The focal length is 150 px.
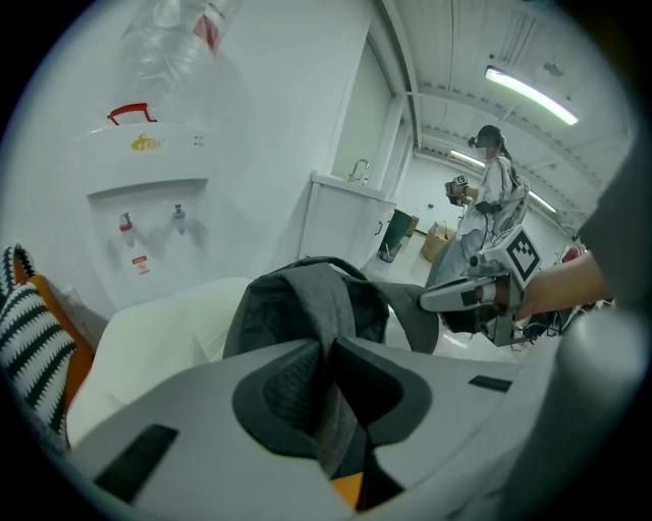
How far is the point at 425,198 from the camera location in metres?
4.295

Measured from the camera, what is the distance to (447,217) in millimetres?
4112

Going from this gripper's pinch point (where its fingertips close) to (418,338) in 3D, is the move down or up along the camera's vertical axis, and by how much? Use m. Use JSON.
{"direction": "down", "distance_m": 0.047}

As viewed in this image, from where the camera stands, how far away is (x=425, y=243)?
2.886 m

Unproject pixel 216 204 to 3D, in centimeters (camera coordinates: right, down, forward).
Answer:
(-45.3, -22.6, 55.5)

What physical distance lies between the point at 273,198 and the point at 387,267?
1574 millimetres

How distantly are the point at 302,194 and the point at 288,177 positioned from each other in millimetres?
172

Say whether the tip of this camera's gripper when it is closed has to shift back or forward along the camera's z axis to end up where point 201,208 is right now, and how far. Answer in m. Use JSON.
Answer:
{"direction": "forward", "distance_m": 0.176}

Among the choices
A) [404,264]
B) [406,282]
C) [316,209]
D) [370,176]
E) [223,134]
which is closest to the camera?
[223,134]

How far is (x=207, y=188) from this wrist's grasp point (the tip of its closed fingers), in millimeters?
372

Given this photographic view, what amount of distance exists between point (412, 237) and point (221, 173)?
171.66 inches

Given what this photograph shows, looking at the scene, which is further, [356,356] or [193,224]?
[193,224]

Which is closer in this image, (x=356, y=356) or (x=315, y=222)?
(x=356, y=356)

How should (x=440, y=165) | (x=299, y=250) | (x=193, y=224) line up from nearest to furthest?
(x=193, y=224), (x=299, y=250), (x=440, y=165)

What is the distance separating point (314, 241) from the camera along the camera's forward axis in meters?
1.131

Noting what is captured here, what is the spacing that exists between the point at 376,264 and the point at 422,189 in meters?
4.161

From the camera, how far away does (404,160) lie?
329.1cm

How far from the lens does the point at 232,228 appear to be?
675 millimetres

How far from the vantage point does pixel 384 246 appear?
2.039m

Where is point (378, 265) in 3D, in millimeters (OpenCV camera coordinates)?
(682, 98, 1836)

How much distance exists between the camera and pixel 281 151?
68.4cm

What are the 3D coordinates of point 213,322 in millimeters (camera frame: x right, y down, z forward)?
(-210, 125, 244)

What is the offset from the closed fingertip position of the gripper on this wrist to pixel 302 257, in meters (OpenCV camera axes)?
(-0.182, -0.047, 1.131)

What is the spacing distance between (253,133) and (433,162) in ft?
18.199

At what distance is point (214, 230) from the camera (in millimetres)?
598

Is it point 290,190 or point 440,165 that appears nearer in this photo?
point 290,190

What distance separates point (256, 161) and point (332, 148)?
0.638 meters
